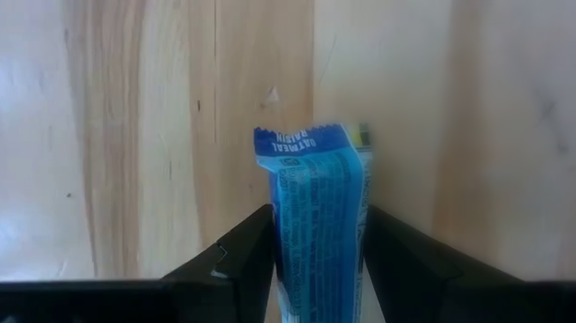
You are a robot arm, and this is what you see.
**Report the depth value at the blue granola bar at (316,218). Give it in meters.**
~0.085 metres

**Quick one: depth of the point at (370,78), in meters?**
~0.101 metres

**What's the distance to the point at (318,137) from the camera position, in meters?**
~0.094 metres

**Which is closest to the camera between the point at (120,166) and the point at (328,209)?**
The point at (328,209)

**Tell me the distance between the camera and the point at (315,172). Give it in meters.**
~0.082 metres

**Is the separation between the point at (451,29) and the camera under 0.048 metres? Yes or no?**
No

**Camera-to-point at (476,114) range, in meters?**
~0.101 metres

